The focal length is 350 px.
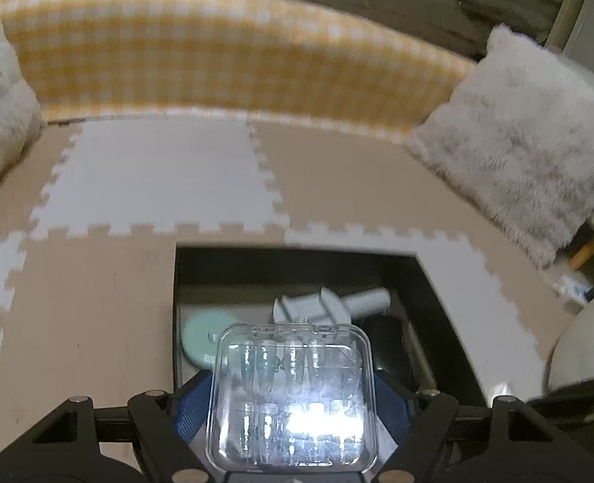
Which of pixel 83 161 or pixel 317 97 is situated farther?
pixel 317 97

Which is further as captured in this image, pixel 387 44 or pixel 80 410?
pixel 387 44

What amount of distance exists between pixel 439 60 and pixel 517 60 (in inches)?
6.07

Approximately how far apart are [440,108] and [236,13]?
1.366ft

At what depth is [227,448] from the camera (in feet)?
0.341

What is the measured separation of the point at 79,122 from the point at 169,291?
406mm

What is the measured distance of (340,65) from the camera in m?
0.526

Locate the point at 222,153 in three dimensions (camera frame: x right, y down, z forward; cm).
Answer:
(-10.4, -12.7, 47.7)

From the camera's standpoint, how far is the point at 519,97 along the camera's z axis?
0.481 metres

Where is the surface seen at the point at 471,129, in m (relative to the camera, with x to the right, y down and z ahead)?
(0.310, -0.212, 0.550)

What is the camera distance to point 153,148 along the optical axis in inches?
17.72

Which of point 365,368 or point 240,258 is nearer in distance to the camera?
point 365,368

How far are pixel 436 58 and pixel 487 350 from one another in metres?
0.518

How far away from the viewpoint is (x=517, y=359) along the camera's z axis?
0.322 metres

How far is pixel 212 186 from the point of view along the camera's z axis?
41.0 cm

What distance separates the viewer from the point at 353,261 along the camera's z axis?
0.282 metres

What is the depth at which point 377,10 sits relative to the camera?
4.635 ft

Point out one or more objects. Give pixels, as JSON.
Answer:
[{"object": "clear case", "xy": [292, 396]}]
